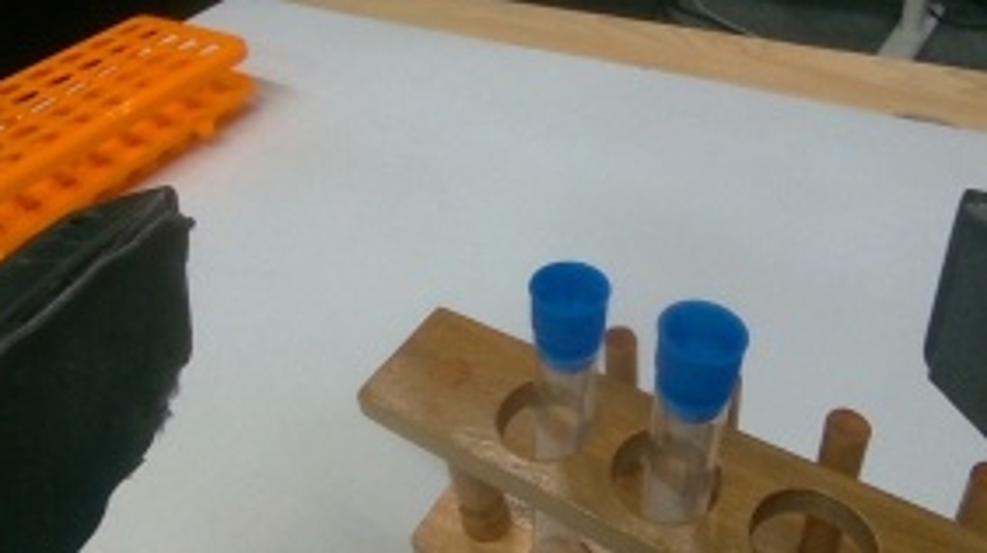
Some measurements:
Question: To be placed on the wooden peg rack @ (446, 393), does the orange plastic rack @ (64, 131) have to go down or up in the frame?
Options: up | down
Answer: down

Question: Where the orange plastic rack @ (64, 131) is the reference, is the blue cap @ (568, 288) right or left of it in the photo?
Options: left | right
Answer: right

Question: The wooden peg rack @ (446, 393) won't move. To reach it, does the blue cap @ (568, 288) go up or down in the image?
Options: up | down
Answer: down

